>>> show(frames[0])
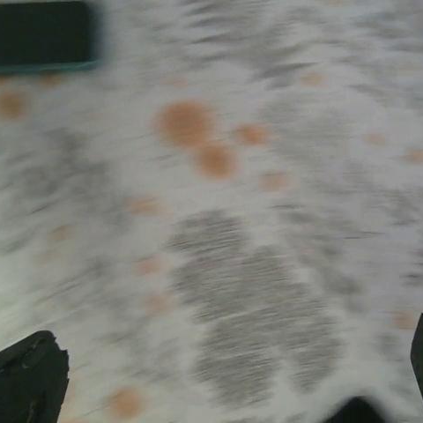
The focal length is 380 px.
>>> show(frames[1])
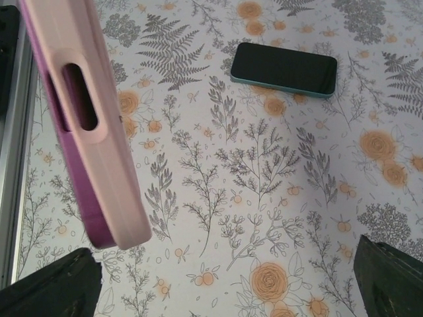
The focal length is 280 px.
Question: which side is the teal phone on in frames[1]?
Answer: right

